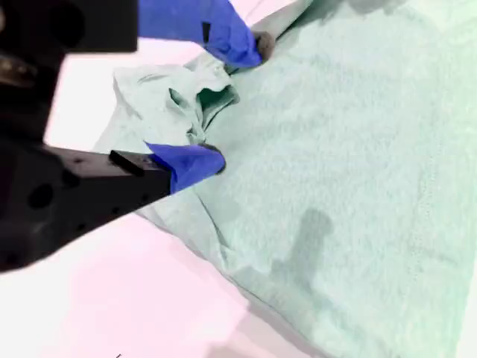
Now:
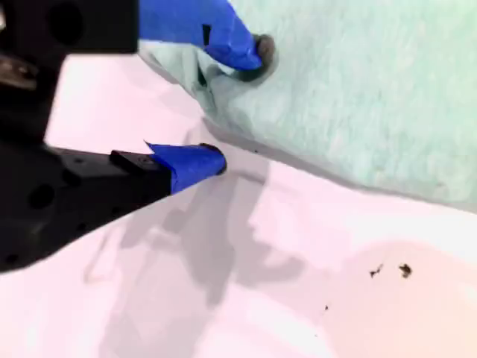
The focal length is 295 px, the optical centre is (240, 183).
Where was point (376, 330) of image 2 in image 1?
out of view
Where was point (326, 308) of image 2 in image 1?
out of view
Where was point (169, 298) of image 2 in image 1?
out of view
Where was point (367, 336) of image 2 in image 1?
out of view
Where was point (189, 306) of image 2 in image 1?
out of view
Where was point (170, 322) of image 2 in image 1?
out of view
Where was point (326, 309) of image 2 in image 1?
out of view
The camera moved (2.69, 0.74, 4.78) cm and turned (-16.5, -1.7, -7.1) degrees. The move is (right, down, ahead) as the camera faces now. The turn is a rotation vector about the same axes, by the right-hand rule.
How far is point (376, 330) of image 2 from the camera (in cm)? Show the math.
Same point in image 1: out of view, so can't triangulate
Depth ≈ 6.8 cm
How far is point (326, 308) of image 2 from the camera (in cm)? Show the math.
Same point in image 1: out of view, so can't triangulate
Depth ≈ 7.6 cm
